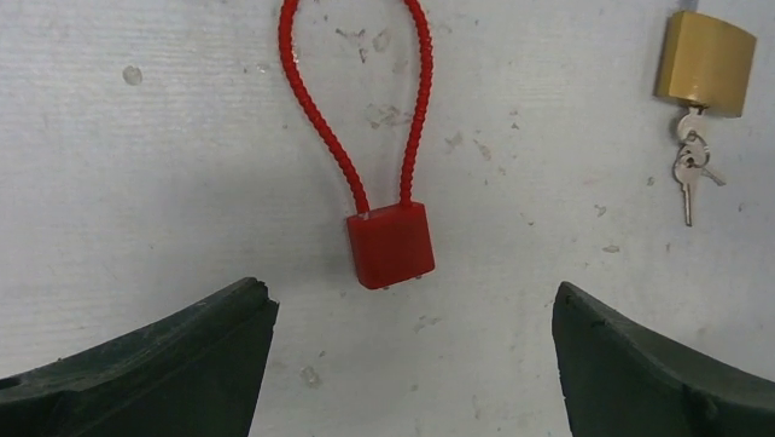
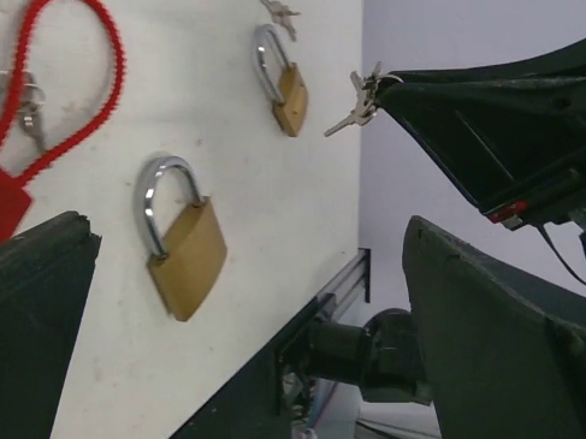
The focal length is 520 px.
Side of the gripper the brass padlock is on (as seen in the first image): right
